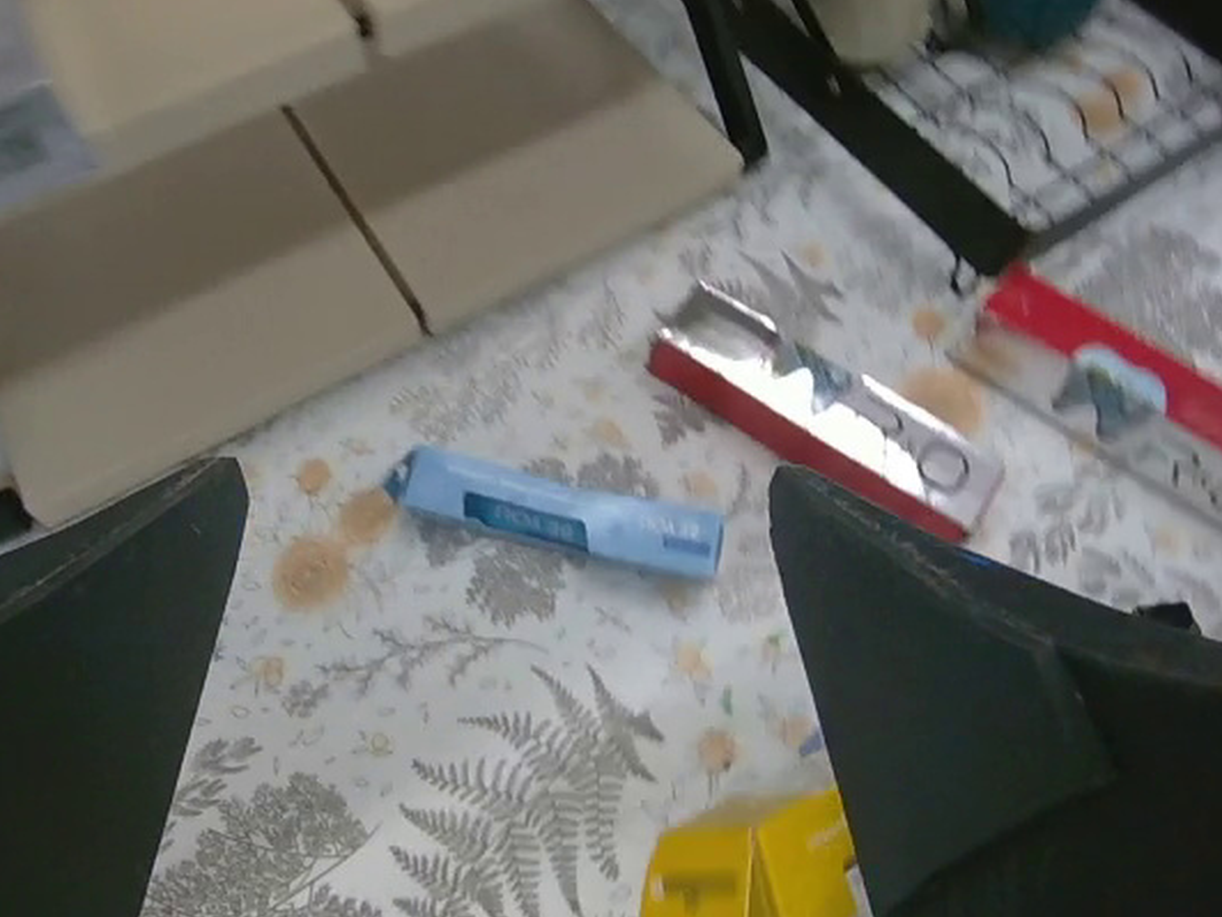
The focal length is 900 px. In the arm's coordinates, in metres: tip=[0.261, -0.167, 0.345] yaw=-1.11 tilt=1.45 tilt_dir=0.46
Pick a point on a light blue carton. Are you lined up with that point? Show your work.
Light blue carton: at (664, 538)
Where the gripper would land, going straight down: (490, 788)
Offset right in the image ≈ 0.082 m
Offset up in the image ≈ 0.107 m
Image right, in the arm's axes = (cos(yaw), sin(yaw)) = (cos(-1.11), sin(-1.11)) = (0.445, -0.896)
Image up, in the arm's axes = (-sin(yaw), cos(yaw)) = (0.896, 0.445)
Move = offset right × image right + offset up × image up = 0.082 × (0.445, -0.896) + 0.107 × (0.896, 0.445) = (0.132, -0.026) m
New position = tip + move = (0.261, -0.167) + (0.132, -0.026) = (0.393, -0.193) m
Distance to move = √(0.132² + (-0.026)²) = 0.135 m
Lined up (within 0.02 m)? 0.135 ≥ 0.02, so no
